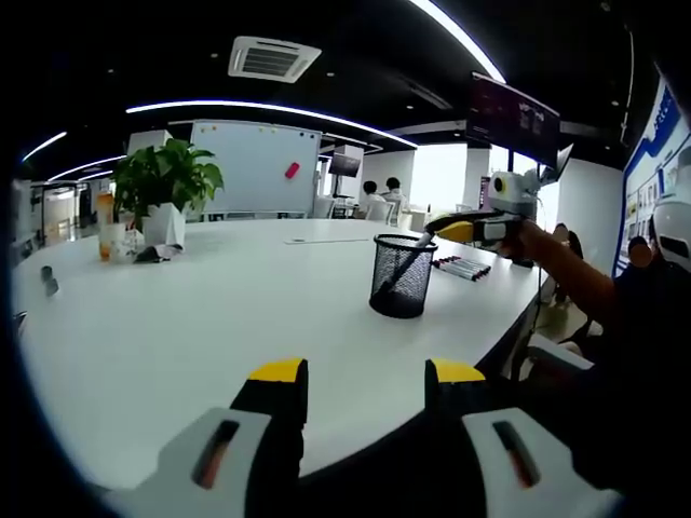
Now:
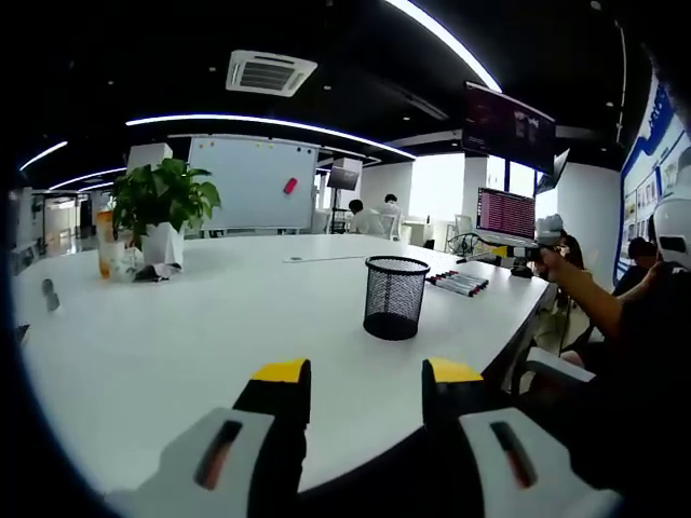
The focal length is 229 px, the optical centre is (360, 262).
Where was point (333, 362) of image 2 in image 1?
[339, 339]
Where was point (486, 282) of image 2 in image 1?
[488, 268]
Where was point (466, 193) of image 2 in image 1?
[468, 183]
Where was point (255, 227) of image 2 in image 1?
[255, 211]
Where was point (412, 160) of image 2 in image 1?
[414, 148]
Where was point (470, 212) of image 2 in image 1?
[471, 201]
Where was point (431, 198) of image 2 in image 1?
[432, 186]
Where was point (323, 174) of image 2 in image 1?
[324, 160]
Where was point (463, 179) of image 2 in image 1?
[465, 169]
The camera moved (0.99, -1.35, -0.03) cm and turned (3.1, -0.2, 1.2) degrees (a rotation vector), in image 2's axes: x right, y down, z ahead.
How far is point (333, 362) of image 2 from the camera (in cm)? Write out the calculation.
Same point in image 1: (339, 339)
Lens distortion: too large to triangulate
Depth ≈ 24.3 cm
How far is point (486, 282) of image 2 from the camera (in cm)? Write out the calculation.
Same point in image 1: (488, 268)
Lens distortion: too large to triangulate
Depth ≈ 56.0 cm
